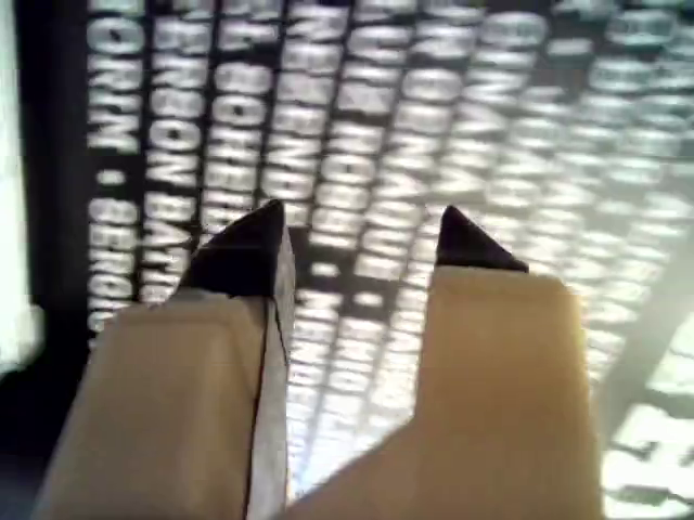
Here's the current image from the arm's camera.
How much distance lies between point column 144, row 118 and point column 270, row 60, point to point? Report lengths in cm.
Roughly 10.8 centimetres in a straight line.

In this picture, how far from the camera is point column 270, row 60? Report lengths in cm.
Approximately 38.7 centimetres.

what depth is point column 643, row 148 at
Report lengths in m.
Around 0.416 metres.

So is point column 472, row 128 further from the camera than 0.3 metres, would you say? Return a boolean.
True

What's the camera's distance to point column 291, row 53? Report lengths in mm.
I'd say 385 millimetres.

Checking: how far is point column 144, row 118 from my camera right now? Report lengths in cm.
Somewhere near 40.9 centimetres.

